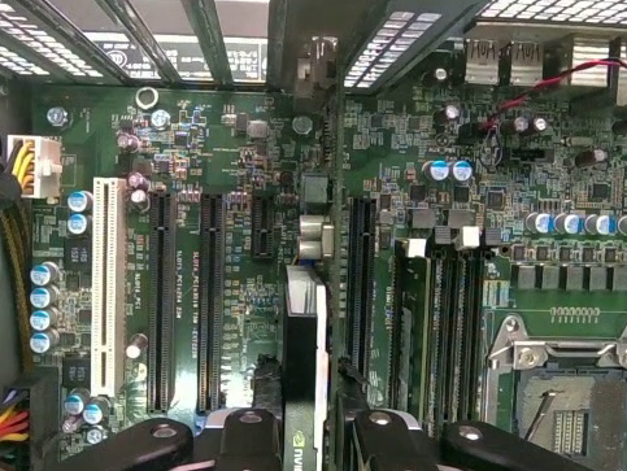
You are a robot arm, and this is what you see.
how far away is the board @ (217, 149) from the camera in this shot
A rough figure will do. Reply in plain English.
Depth: 21 cm.
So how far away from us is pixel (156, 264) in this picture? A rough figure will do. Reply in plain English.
The depth is 21 cm.
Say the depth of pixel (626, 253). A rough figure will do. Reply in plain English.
I'd say 23 cm.
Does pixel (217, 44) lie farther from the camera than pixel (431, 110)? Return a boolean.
False
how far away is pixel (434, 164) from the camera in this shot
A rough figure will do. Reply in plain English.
It's roughly 21 cm from the lens.
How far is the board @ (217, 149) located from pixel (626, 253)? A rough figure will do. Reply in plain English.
Approximately 18 cm.
